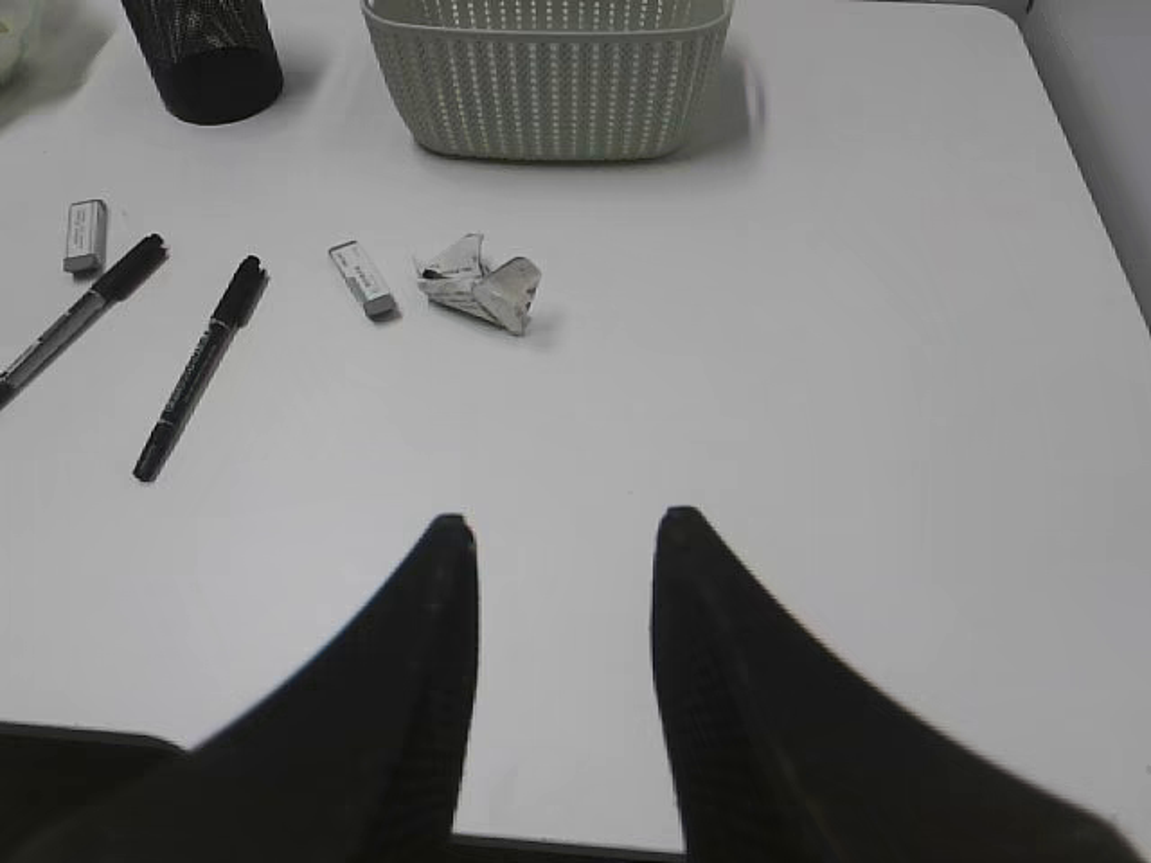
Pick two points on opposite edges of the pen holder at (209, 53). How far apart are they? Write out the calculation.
True span ~ 7.6 cm
Edges: (149, 69), (270, 34)
Apparent span = sqrt((270 - 149)**2 + (69 - 34)**2) = 126 px
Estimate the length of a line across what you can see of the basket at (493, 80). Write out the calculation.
True span ~ 18.2 cm
Edges: (385, 80), (709, 80)
Apparent span = 709 - 385 = 324 px
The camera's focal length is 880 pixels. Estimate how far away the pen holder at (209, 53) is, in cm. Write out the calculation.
Depth = focal length * true span / apparent span = 880 * 7.6 / 126 = 53.1 cm
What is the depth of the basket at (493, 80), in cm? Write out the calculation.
Depth = focal length * true span / apparent span = 880 * 18.2 / 324 = 49.4 cm
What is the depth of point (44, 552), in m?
0.375
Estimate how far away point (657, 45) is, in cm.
46.5
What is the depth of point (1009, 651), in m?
0.349
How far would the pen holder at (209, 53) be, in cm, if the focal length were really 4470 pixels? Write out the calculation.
Depth = focal length * true span / apparent span = 4470 * 7.6 / 126 = 269.6 cm
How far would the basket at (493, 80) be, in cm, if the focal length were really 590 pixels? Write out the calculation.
Depth = focal length * true span / apparent span = 590 * 18.2 / 324 = 33.1 cm
